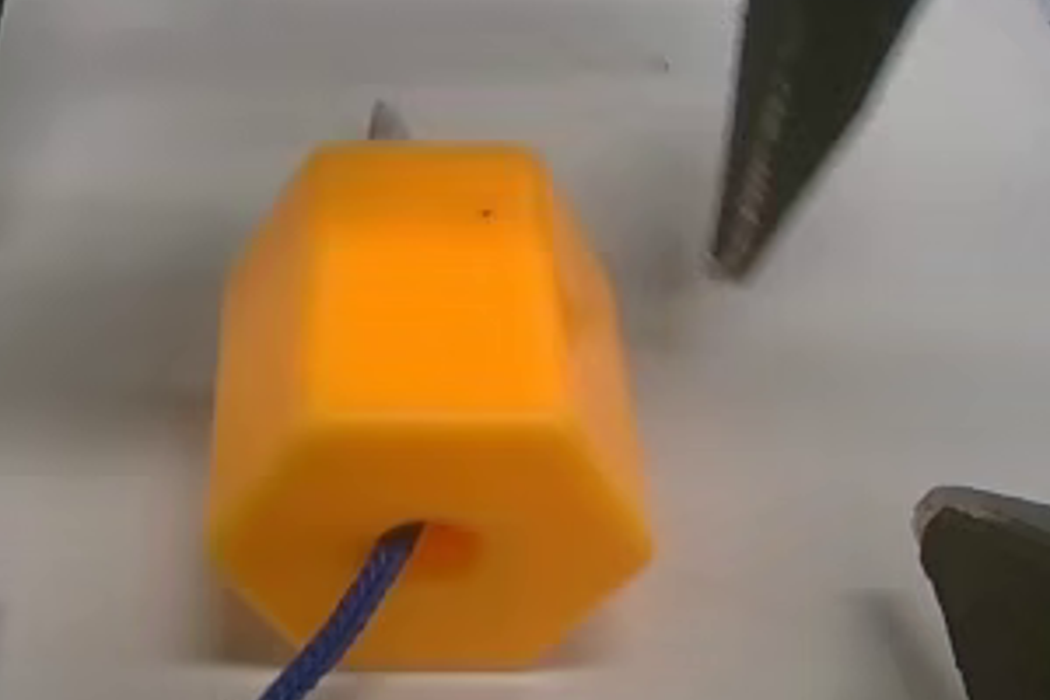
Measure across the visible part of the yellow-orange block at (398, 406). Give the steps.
Actual size: about 3.0 cm
Opposite edges: (215, 406), (631, 406)
Size in the image = 631 - 215 = 416 px
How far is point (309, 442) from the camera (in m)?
0.09
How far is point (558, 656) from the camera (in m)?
0.11
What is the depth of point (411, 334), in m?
0.09
